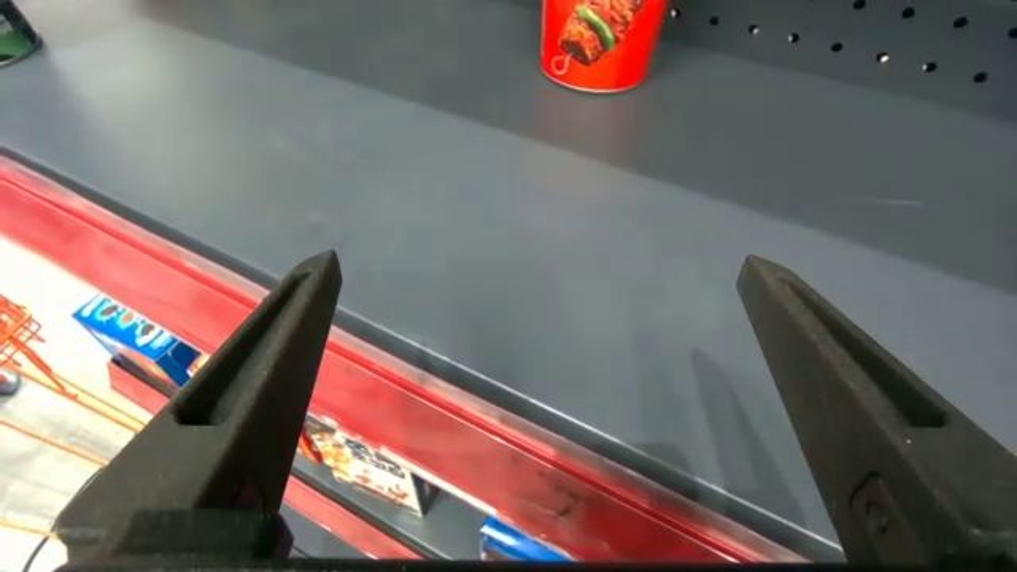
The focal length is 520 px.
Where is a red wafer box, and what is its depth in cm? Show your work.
Pixel: (601, 32)
Opposite edges: (542, 46), (653, 46)
Size in the image = 653 − 542 = 111 px
Actual size ≈ 6.0 cm
Depth = focal length × actual size ÷ size in the image = 520 × 6.0 ÷ 111 = 28.1 cm
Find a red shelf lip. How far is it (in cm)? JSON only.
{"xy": [560, 491], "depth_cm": 16.5}
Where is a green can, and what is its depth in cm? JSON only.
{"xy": [26, 37], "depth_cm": 31.4}
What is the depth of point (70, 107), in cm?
27.6
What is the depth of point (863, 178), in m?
0.238
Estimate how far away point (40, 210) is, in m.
0.243
